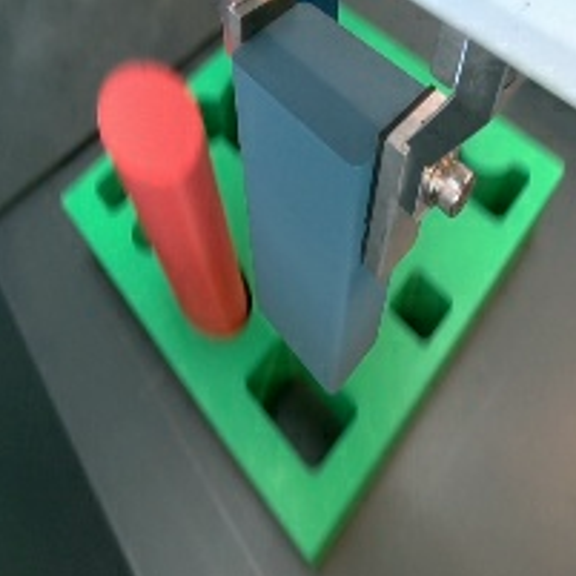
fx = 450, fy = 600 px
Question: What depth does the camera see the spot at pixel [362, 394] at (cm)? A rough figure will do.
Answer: Maybe 23cm.

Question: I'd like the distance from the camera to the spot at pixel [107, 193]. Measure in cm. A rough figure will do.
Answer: That's 31cm.

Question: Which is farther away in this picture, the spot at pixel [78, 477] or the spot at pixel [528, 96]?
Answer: The spot at pixel [528, 96], it's more distant.

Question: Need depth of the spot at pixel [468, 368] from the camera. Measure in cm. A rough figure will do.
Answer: Approximately 28cm.

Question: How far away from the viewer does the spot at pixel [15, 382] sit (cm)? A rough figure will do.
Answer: Around 28cm.

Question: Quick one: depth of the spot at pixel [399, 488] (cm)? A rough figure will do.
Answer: The depth is 26cm.

